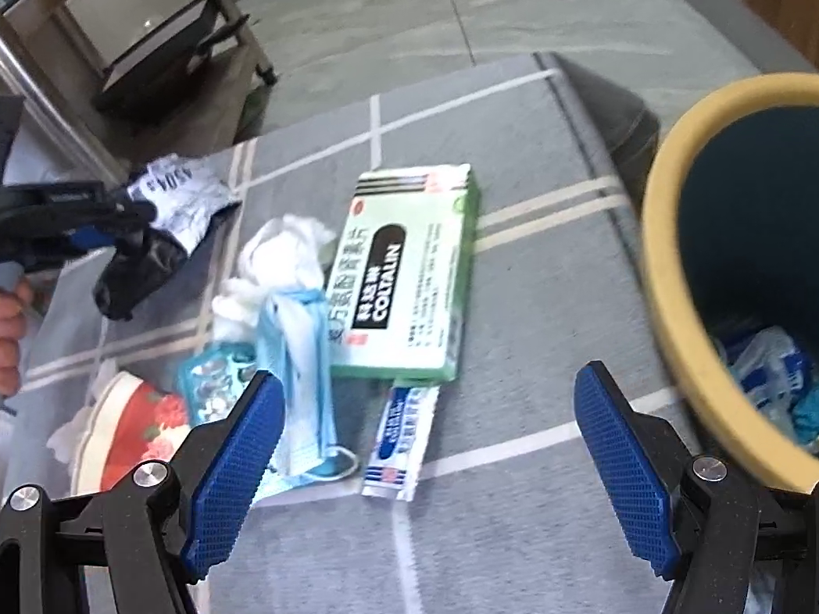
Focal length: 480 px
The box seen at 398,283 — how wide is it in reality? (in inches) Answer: 2.9 in
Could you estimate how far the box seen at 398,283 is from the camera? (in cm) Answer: 24.0 cm
